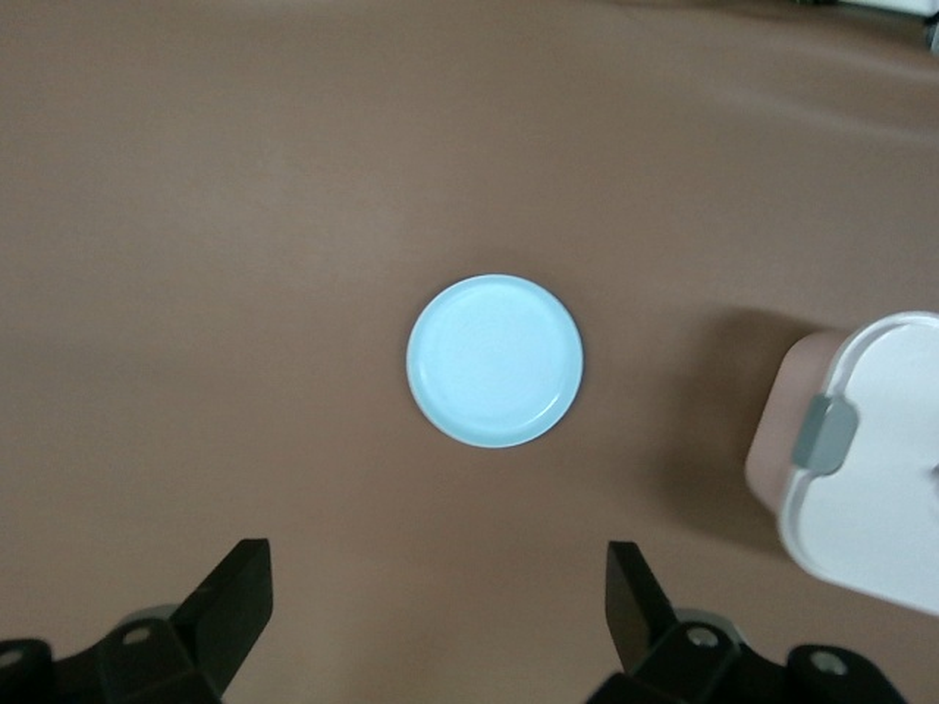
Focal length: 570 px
1. I need to know which of the white lidded box near (881,484) and the light blue plate near (495,361) is farther from the camera.
the light blue plate
2. Would you say the light blue plate near (495,361) is wider than 11 centimeters? (Y/N)
Y
